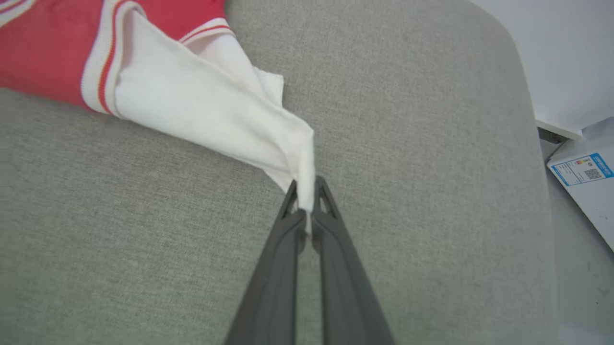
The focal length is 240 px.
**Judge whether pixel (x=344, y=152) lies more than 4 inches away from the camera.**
yep

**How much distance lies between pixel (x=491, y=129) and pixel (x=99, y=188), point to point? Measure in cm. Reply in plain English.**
Going straight from pixel (x=491, y=129) to pixel (x=99, y=188) covers 30.1 centimeters.

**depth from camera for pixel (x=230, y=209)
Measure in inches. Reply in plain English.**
Along the camera's viewing axis, pixel (x=230, y=209) is 5.6 inches out.

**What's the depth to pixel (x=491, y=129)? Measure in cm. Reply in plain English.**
In this image, the depth of pixel (x=491, y=129) is roughly 20.7 centimeters.

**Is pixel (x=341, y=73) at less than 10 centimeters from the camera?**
nope

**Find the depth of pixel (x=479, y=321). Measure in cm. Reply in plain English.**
Pixel (x=479, y=321) appears at a camera distance of 15.0 centimeters.

